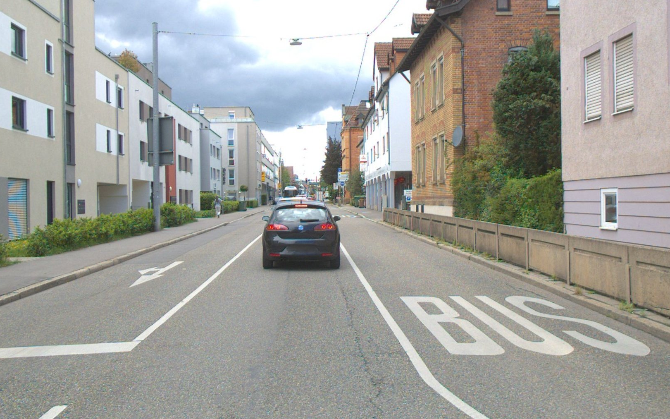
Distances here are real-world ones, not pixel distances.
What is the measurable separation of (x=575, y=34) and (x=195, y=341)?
11.9m

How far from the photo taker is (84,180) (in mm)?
35185

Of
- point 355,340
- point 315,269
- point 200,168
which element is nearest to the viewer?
point 355,340

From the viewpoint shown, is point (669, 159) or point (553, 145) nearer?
point (669, 159)

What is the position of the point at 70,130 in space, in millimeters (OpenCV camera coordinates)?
(-13562, -3849, 33784)

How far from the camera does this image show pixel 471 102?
91.7 feet

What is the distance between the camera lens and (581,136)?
49.8 ft

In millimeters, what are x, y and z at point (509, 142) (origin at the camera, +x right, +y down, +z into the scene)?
(5820, -2153, 22430)

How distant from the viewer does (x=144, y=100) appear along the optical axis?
48.0 m

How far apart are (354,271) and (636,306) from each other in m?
6.41

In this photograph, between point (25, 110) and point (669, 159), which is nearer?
point (669, 159)

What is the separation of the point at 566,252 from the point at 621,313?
2813mm

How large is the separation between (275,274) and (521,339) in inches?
272

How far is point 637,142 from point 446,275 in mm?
4285

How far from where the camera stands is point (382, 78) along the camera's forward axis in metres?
57.0

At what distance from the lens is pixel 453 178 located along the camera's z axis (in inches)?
1070

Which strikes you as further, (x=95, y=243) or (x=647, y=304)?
(x=95, y=243)

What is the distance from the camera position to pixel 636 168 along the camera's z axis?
12.7m

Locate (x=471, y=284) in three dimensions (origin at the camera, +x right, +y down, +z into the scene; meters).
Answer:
(2.47, 1.29, 12.13)

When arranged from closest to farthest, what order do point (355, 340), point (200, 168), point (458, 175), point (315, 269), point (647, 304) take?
1. point (355, 340)
2. point (647, 304)
3. point (315, 269)
4. point (458, 175)
5. point (200, 168)

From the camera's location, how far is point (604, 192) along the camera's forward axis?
14108 mm

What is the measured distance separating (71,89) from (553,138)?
24286 mm

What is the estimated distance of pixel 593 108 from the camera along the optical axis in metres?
14.6
